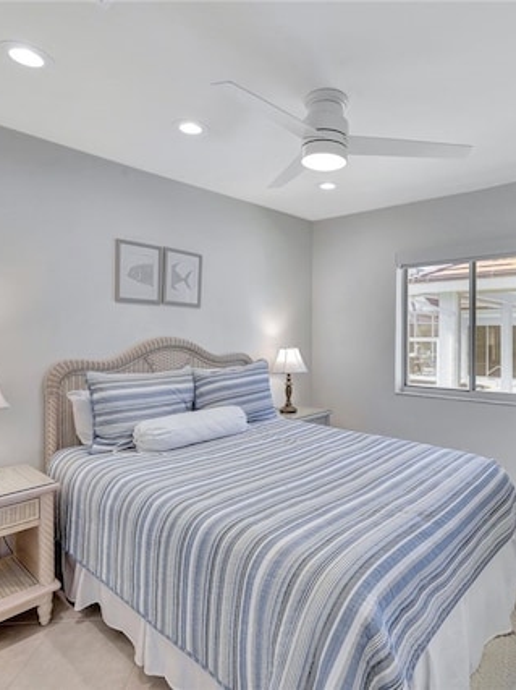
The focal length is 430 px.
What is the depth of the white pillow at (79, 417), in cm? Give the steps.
Opposite edges: (76, 389), (89, 445)
True span: about 33.1 cm
Span in the image = sqrt((89 - 76)^2 + (445 - 389)^2) = 57 px
Distance = focal length * true span / span in the image = 430 * 33.1 / 57 = 249.7 cm
